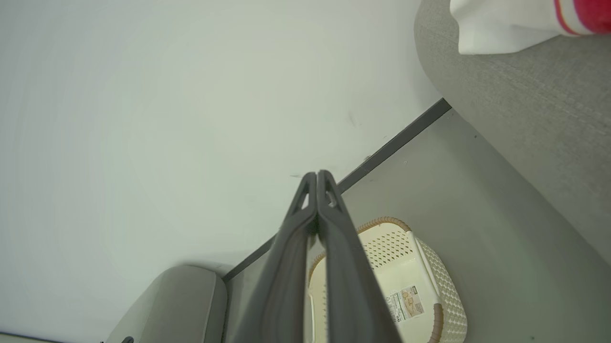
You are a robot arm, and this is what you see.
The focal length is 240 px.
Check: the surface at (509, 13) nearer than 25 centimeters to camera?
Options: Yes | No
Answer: Yes
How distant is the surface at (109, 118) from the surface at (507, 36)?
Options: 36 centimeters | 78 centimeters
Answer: 78 centimeters
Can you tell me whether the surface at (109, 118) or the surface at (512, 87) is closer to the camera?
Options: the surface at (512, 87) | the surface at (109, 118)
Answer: the surface at (512, 87)
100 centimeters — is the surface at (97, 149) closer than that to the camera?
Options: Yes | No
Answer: Yes
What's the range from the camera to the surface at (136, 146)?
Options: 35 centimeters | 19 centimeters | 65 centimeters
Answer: 65 centimeters
